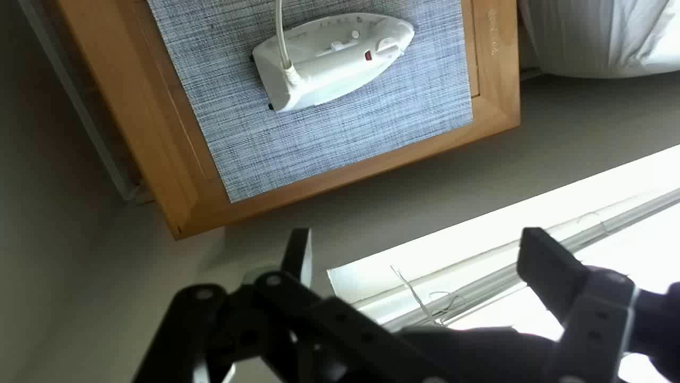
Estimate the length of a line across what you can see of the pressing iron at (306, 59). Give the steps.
Actual span ≈ 17.8 cm
Endpoints: (253, 51), (383, 71)
Apparent span = √((383 − 253)² + (71 − 51)²) = 132 px
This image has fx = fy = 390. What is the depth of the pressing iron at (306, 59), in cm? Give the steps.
Depth = focal length × actual span ÷ apparent span = 390 × 17.8 ÷ 132 = 52.6 cm
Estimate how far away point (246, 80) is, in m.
0.580
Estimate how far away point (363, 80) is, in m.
0.543
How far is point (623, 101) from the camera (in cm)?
84.2
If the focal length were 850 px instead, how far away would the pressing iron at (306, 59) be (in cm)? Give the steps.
Depth = focal length × actual span ÷ apparent span = 850 × 17.8 ÷ 132 = 114.6 cm
